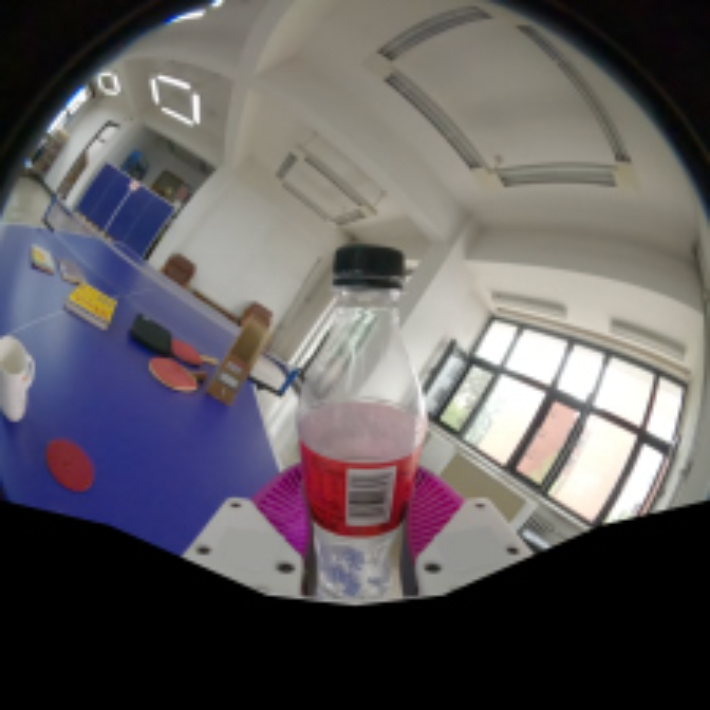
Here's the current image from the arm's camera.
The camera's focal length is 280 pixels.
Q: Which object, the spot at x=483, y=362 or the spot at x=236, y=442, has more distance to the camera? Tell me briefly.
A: The spot at x=483, y=362 is the more distant one.
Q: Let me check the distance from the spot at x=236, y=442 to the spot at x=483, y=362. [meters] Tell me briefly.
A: Around 3.99 metres, point to point.
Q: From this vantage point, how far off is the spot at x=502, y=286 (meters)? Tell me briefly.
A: Somewhere near 3.36 metres.
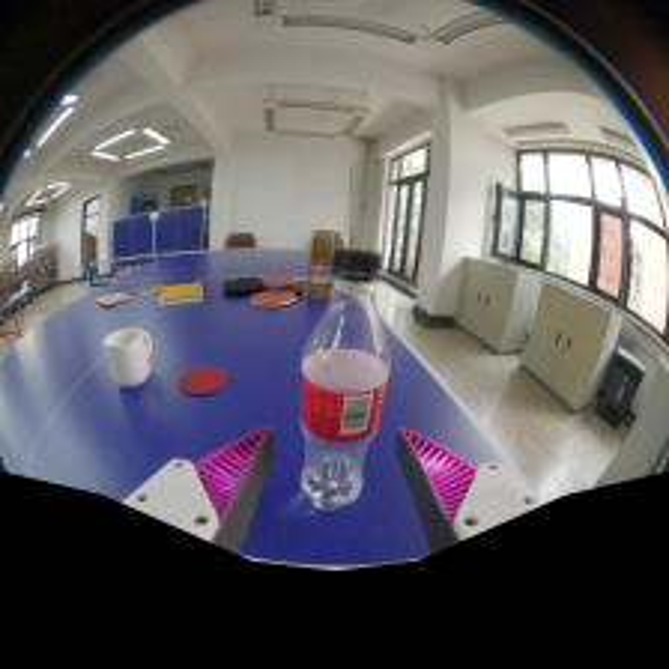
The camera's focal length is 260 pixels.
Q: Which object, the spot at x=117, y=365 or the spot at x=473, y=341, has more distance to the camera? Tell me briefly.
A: The spot at x=473, y=341 is the more distant one.
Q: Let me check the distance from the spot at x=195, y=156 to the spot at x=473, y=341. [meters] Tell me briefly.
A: Around 7.17 metres, point to point.
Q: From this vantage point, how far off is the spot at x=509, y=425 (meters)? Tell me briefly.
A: Somewhere near 1.43 metres.
